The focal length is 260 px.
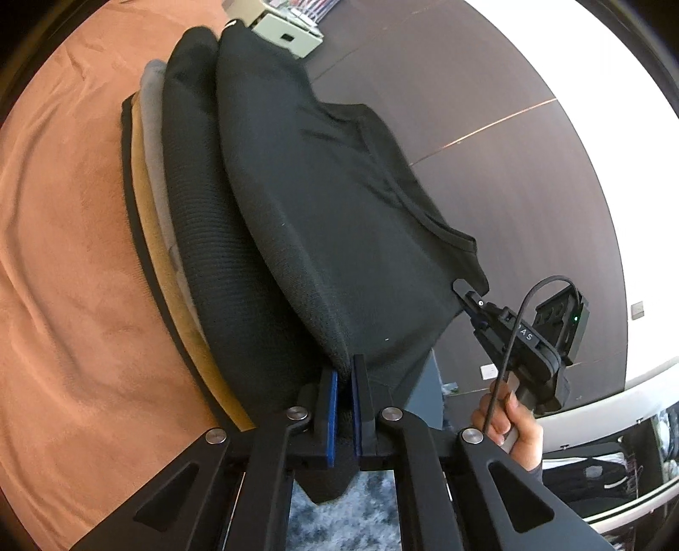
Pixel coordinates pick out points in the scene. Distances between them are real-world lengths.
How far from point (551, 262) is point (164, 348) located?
1157mm

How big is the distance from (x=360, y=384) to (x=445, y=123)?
1094mm

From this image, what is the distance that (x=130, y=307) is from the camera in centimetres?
13.5

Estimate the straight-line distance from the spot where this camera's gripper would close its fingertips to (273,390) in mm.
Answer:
39

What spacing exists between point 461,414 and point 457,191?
1.136 m

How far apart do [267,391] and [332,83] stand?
1.356 m

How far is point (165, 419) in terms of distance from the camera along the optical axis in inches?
5.12

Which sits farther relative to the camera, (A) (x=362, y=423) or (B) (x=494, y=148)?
(B) (x=494, y=148)

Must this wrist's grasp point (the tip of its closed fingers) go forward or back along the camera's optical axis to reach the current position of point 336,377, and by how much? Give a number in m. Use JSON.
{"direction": "back", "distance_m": 0.028}

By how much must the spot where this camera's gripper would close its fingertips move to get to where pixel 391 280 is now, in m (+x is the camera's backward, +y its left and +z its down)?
(-0.078, -0.039, -0.045)

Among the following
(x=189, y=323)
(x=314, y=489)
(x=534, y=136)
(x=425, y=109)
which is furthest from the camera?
(x=425, y=109)

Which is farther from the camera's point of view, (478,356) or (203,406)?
(478,356)

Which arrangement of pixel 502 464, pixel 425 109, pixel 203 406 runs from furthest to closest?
pixel 425 109
pixel 203 406
pixel 502 464

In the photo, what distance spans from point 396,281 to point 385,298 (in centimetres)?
2.4

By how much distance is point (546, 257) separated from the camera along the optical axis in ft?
2.625

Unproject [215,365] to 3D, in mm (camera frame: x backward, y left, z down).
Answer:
(-127, 69, 39)

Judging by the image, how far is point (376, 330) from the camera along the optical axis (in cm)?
17.7

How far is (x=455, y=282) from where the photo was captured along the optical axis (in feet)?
0.875

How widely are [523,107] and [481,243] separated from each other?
615 millimetres

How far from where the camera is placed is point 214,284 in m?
0.105

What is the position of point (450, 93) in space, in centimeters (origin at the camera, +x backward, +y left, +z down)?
(-75.5, -42.8, -80.3)

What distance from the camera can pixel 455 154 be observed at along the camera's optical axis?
85.6cm

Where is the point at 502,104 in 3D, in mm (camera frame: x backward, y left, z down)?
(-671, -617, -729)

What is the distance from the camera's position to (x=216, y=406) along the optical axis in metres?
0.145

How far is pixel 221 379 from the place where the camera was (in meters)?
0.126

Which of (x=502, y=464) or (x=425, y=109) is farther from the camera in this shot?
(x=425, y=109)

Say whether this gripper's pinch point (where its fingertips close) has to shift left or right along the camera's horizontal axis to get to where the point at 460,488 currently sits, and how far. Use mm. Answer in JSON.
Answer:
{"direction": "right", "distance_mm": 33}
